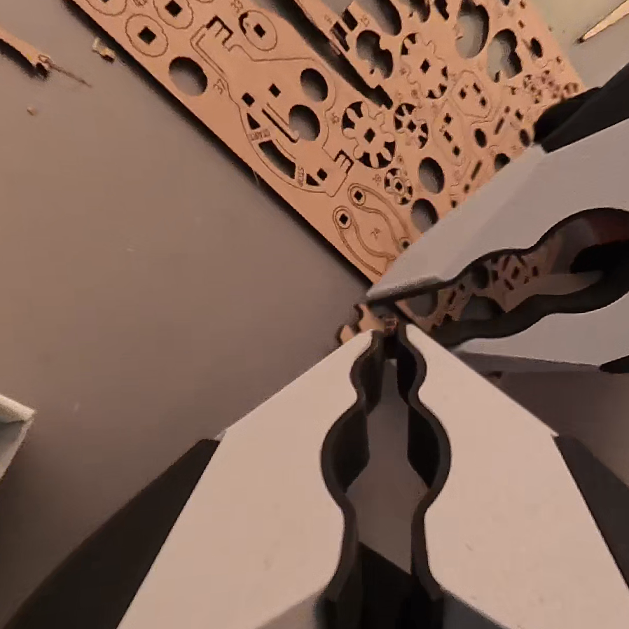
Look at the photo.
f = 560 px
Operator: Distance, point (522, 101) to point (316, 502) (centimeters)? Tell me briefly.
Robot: Around 22.2 centimetres, point to point.
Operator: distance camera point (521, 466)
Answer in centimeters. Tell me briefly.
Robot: Point (521, 466) sits about 8.3 centimetres away.
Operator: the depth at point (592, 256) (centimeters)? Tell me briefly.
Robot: 18.6 centimetres, roughly.
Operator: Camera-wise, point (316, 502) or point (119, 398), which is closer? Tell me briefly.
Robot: Point (316, 502) is the nearer one.
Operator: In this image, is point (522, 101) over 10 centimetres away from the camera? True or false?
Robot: true
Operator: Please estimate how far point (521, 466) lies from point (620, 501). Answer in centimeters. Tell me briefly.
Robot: They're about 1.5 centimetres apart.
